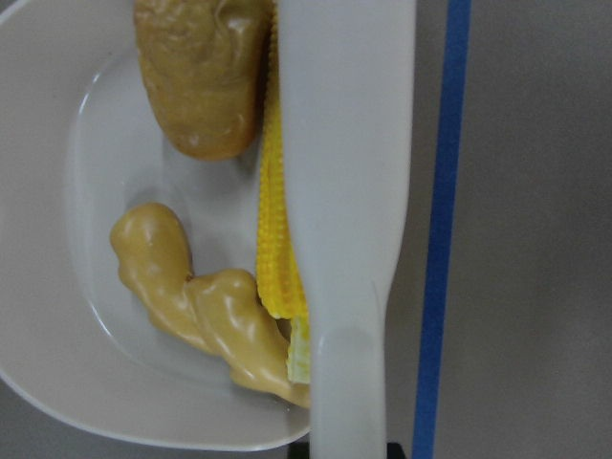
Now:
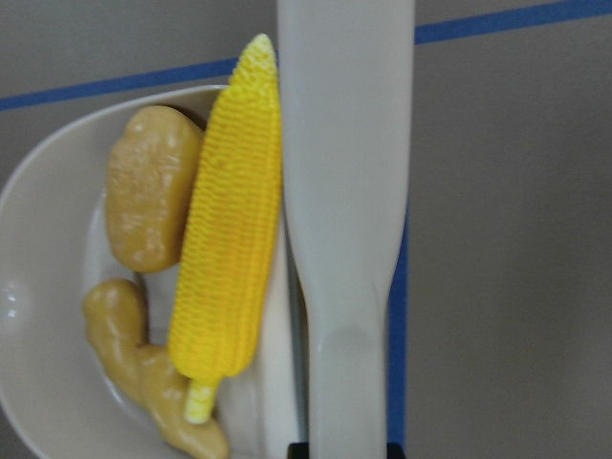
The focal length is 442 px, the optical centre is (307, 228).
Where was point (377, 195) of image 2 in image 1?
moved
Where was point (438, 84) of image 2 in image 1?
out of view
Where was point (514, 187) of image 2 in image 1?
out of view
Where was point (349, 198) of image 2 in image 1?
moved
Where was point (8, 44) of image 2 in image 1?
out of view
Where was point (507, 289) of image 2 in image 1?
out of view
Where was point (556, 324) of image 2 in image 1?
out of view
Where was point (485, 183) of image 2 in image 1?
out of view
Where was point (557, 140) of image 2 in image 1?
out of view
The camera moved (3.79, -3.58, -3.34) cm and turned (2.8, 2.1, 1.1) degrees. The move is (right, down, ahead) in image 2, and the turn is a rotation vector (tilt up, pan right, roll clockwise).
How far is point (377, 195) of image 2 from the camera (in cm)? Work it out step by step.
In image 1: it moved, so can't triangulate
Estimated depth ≈ 12.4 cm
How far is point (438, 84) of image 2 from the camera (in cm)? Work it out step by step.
In image 1: out of view, so can't triangulate
Estimated depth ≈ 23.1 cm
